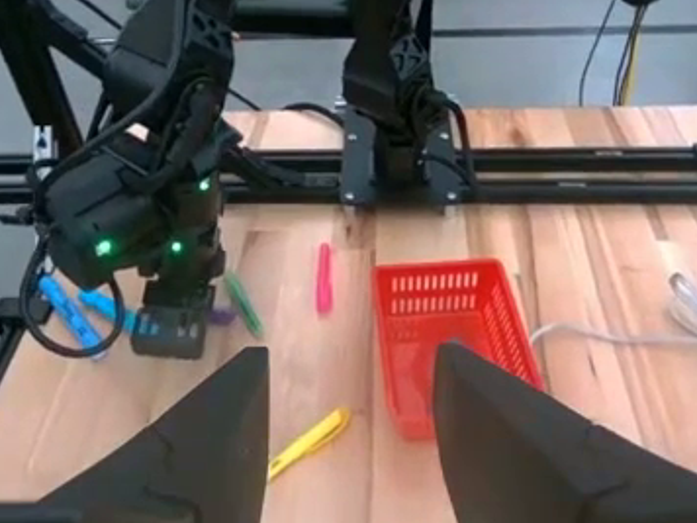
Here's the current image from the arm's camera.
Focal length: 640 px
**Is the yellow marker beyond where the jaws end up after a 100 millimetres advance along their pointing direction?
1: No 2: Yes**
2

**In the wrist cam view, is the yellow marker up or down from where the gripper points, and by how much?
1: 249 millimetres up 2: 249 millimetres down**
2

